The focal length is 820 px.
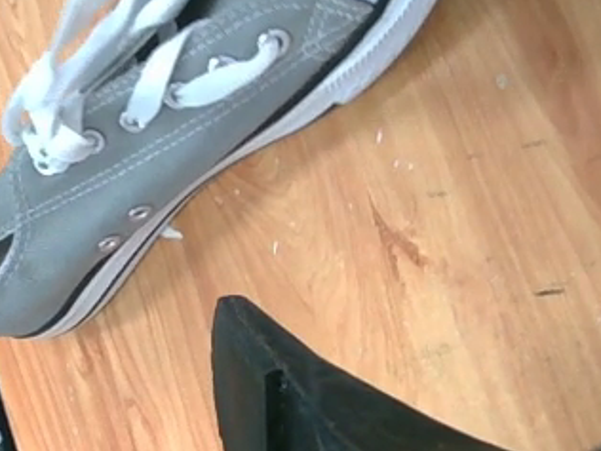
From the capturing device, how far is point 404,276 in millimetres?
285

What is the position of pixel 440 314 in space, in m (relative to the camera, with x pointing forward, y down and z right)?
(0.282, 0.029, 0.043)

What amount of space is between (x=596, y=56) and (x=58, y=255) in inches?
6.91

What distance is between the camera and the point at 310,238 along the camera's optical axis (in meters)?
0.30

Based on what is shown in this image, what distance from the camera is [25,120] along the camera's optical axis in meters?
0.25

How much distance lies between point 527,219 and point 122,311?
0.519 feet

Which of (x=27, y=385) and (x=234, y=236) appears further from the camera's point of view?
(x=27, y=385)

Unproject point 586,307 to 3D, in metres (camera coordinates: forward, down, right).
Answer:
(0.265, 0.024, 0.080)

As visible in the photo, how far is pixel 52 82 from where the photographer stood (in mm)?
244

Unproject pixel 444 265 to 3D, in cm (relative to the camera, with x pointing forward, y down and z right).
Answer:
(28.0, 1.3, 4.4)

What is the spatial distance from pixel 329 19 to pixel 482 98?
5.7 centimetres

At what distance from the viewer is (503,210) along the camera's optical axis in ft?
0.89

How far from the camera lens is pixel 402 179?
0.925 ft

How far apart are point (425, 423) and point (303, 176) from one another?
21.0cm

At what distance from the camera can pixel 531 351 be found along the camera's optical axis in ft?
0.89

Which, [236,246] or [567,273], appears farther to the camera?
[236,246]

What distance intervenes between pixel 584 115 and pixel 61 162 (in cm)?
15.6

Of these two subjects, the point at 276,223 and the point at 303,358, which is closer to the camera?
the point at 303,358

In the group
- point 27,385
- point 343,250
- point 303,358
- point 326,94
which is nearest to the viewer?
point 303,358

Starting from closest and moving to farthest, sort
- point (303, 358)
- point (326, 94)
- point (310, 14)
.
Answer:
point (303, 358)
point (310, 14)
point (326, 94)

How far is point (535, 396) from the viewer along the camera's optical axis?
272mm

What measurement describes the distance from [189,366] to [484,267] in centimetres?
11.8

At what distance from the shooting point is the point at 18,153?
0.839 ft
